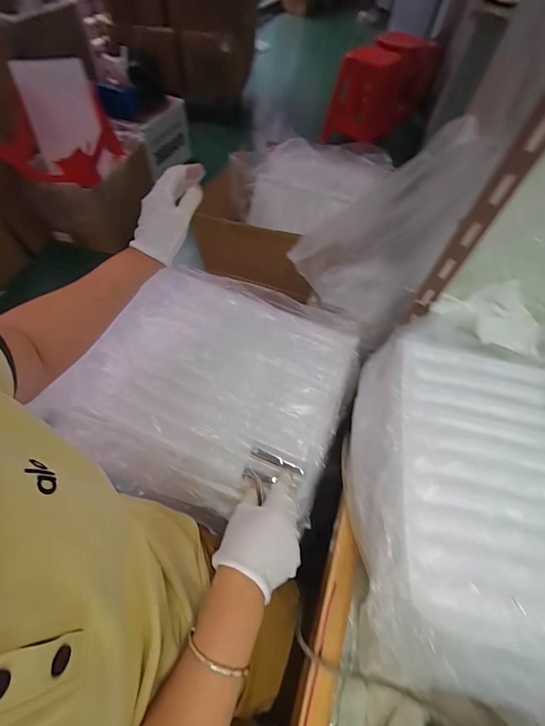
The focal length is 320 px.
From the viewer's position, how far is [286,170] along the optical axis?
886 mm

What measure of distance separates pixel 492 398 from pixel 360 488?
0.665 ft

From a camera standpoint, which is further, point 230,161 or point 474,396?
point 230,161

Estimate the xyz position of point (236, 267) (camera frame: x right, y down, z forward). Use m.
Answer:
(-0.088, -0.234, 0.781)

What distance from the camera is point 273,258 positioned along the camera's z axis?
73.6 cm

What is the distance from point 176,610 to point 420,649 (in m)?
0.25

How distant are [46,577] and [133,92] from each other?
1.89m

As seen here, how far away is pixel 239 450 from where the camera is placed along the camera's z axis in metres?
0.48

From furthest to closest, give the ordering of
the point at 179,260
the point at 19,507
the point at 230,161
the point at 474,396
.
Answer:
the point at 230,161 > the point at 179,260 > the point at 474,396 > the point at 19,507

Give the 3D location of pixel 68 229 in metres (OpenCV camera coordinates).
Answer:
(-0.938, -0.611, 1.471)

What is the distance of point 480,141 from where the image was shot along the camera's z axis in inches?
13.57

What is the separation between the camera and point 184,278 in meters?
0.62

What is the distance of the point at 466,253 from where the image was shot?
1.219 ft

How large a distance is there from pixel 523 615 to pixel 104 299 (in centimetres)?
54.1

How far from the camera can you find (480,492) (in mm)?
340

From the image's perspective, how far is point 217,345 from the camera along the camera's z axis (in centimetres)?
56.3

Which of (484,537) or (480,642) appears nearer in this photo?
(480,642)

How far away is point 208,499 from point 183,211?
388mm

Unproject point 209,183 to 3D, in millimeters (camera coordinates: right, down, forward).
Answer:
(-163, -466, 829)

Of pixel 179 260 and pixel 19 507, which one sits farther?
pixel 179 260

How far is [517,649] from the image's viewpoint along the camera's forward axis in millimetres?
262

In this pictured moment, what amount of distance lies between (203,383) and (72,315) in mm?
210

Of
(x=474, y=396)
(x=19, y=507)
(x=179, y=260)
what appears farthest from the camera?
(x=179, y=260)
